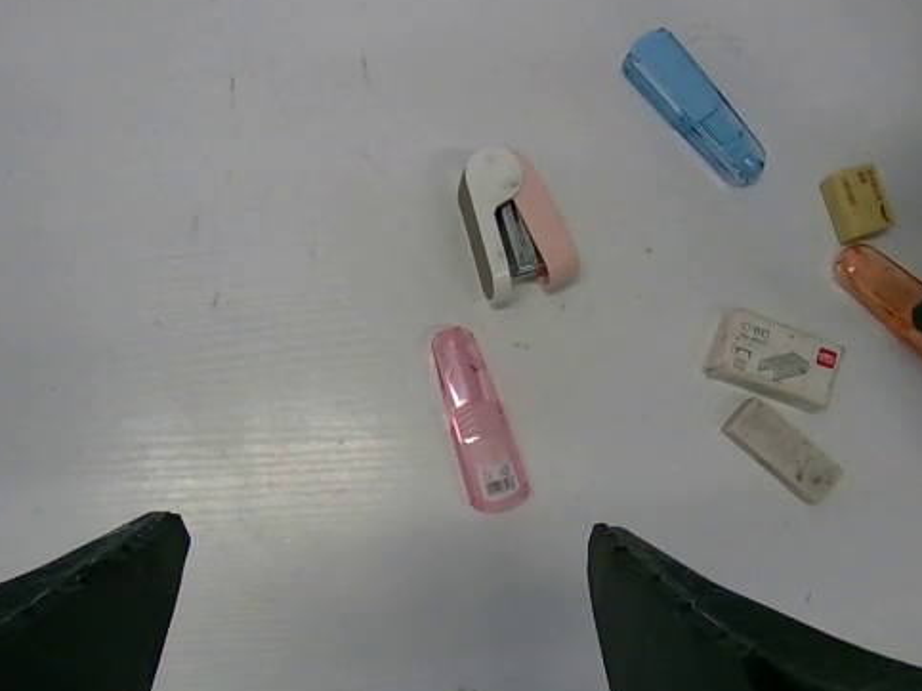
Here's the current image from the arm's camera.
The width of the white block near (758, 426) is 2.2 centimeters.
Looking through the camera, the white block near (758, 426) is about 34.1 centimeters away.
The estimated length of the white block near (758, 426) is 5.6 centimeters.
